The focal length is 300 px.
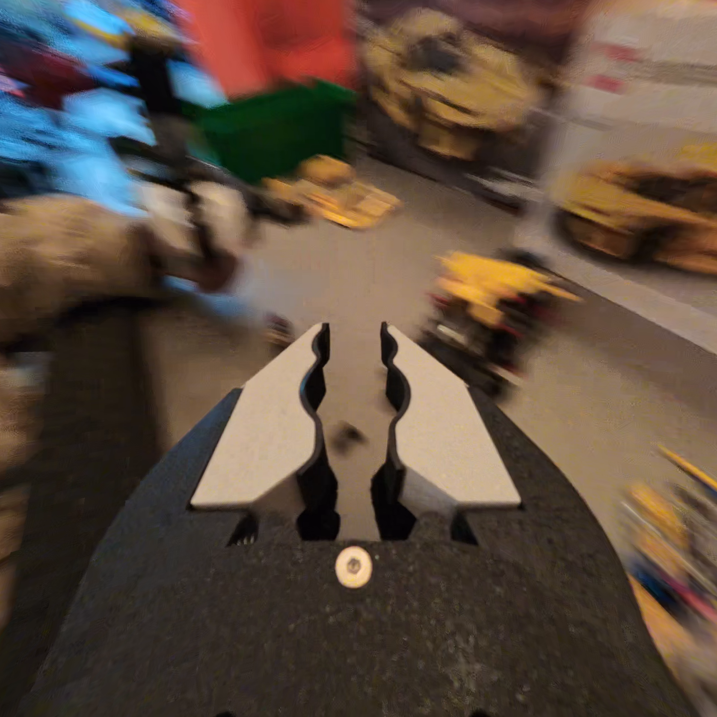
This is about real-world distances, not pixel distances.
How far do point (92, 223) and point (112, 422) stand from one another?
0.224 m

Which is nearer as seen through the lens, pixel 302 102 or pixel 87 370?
pixel 87 370

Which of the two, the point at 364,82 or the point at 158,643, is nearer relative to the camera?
the point at 158,643

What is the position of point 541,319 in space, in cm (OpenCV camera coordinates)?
(18.1, -3.8, 30.0)

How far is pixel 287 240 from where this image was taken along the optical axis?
446mm

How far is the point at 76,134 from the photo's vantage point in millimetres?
1041

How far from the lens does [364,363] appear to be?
0.291 m

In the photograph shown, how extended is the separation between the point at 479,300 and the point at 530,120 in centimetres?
29.9

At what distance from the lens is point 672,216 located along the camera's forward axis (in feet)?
0.804

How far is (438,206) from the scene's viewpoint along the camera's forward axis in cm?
46.5

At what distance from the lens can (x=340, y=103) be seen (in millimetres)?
542

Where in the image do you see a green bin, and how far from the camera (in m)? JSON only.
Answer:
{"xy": [280, 127], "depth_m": 0.525}

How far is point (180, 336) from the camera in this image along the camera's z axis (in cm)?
34.1

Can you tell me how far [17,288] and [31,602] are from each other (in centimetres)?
30.8

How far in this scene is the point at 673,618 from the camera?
6.04 inches

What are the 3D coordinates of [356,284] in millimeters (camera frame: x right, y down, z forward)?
(-2, -90, 367)

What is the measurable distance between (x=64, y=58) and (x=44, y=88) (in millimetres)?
240

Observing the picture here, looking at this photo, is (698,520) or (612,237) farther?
(612,237)
